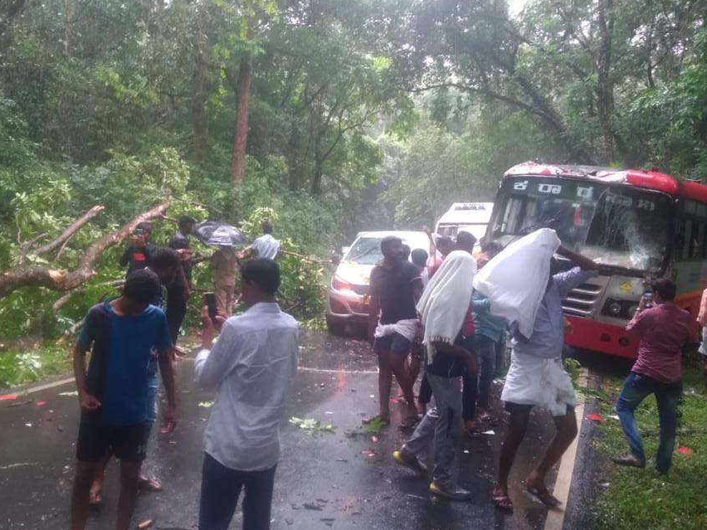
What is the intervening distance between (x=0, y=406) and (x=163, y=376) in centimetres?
334

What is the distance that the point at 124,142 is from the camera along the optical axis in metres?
18.0

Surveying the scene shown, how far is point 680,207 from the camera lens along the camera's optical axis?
442 inches

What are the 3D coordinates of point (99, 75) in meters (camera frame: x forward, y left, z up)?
(15.31, 5.44, 4.08)

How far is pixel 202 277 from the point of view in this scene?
12.7 meters

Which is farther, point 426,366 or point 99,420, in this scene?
point 426,366

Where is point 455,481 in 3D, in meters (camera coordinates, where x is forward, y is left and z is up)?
(6.07, -0.81, -1.74)

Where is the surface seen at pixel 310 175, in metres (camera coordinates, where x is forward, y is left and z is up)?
(28.48, 1.68, 3.49)

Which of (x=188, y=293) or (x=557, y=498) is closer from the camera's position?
(x=557, y=498)

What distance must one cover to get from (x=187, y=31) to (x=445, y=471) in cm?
1188

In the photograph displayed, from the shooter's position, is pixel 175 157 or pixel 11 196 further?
pixel 175 157

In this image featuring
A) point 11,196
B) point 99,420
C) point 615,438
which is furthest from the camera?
point 11,196

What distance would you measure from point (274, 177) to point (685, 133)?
12.6 metres

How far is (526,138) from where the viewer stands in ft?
98.2

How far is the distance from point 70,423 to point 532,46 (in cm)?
2111

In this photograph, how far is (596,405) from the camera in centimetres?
932

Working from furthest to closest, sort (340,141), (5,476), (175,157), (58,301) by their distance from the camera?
1. (340,141)
2. (175,157)
3. (58,301)
4. (5,476)

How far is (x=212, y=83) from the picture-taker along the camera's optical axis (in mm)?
20327

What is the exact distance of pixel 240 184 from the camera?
19524mm

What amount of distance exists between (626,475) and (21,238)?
8.38m

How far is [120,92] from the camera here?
54.0 ft

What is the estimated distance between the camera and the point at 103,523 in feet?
15.8

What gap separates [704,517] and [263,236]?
5654 millimetres
